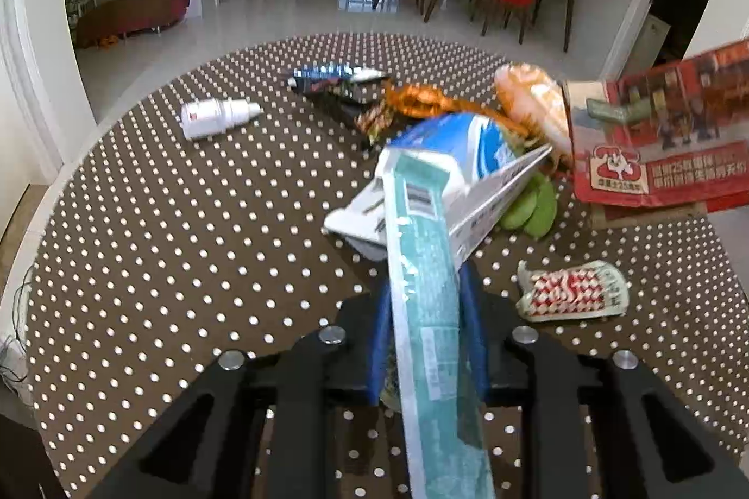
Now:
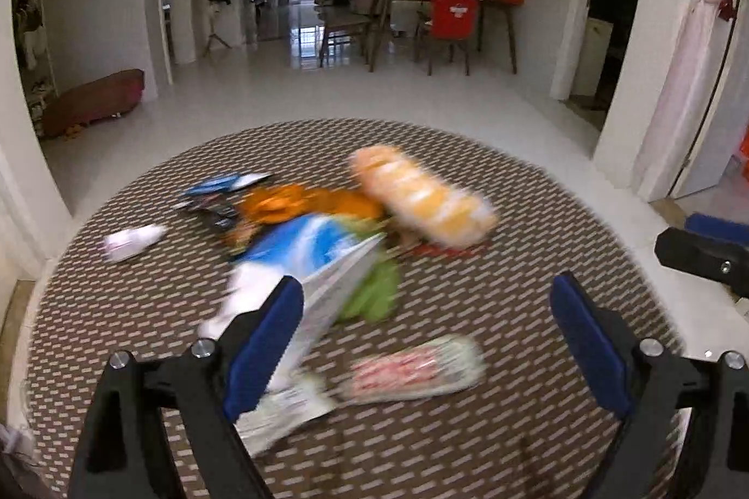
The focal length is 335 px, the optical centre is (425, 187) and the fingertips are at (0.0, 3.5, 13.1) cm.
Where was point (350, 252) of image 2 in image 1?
[525, 156]
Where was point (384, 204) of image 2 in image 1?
[534, 123]
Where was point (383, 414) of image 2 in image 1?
[558, 333]
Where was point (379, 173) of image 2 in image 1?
[531, 91]
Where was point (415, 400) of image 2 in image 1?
[582, 321]
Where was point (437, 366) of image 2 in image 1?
[600, 287]
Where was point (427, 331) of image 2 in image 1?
[576, 256]
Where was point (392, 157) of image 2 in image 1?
[544, 78]
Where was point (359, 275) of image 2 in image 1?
[521, 186]
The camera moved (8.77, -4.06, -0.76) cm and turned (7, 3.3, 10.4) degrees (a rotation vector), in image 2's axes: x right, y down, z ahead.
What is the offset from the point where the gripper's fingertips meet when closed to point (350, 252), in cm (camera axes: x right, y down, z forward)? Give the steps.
Same point in image 1: (525, 156)
Lens distortion: small
With the camera's turn undone = (525, 156) rotated by (-7, -3.3, -10.4) degrees = (500, 182)
Parallax in x = 500 − 350 = 150 px
Pixels from centre = 500 − 425 = 75 px
Depth = (focal length × move right − pixels from centre × move ahead) ÷ parallax = (335 × 8.77 − 75 × (-0.76)) ÷ 150 = (2937.95 − (-57)) ÷ 150 = 2994.95 ÷ 150 = 20.0 cm
Right of the camera ≈ -4.6 cm
Down from the camera ≈ 4.0 cm
From the fingertips = (right, down, depth) − fingertips = (-4.6, 4.0, 20.0) − (0.0, 3.5, 13.1) = (-4.6, 0.5, 6.9) cm
Would the fingertips close on that exact spot? no
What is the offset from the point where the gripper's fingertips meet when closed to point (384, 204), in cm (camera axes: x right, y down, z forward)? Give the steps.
Same point in image 1: (534, 123)
Lens distortion: small
With the camera's turn undone = (534, 123) rotated by (-7, -3.3, -10.4) degrees = (502, 149)
Parallax in x = 502 − 384 = 118 px
Pixels from centre = 502 − 425 = 77 px
Depth = (focal length × move right − pixels from centre × move ahead) ÷ parallax = (335 × 8.77 − 77 × (-0.76)) ÷ 118 = (2937.95 − (-58.52)) ÷ 118 = 2996.47 ÷ 118 = 25.4 cm
Right of the camera = (x − centre x) × depth ÷ focal length = (384 − 425) × 25.4 ÷ 335 = -3.1 cm
Down from the camera = (y − centre y) × depth ÷ focal length = (204 − 187) × 25.4 ÷ 335 = 1.3 cm
From the fingertips = (right, down, depth) − fingertips = (-3.1, 1.3, 25.4) − (0.0, 3.5, 13.1) = (-3.1, -2.2, 12.3) cm
Would the fingertips close on that exact spot? no
